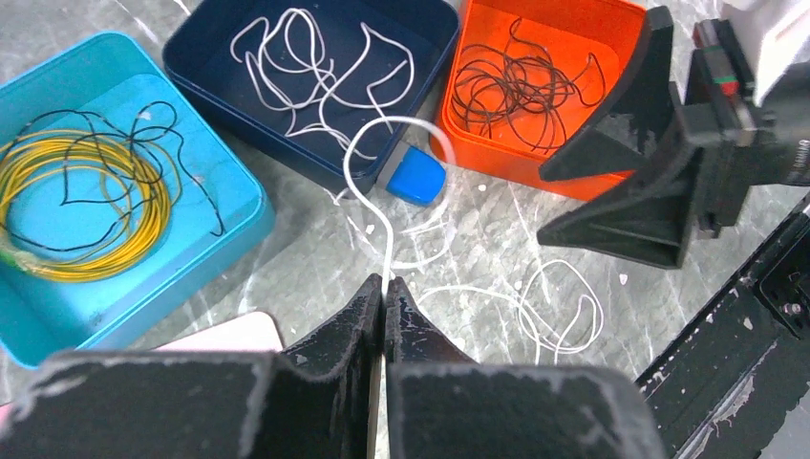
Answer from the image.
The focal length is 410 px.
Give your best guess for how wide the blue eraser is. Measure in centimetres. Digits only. 4.2
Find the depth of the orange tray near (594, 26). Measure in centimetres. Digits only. 42.1
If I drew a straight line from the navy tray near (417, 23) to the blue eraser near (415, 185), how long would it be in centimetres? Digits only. 16.5
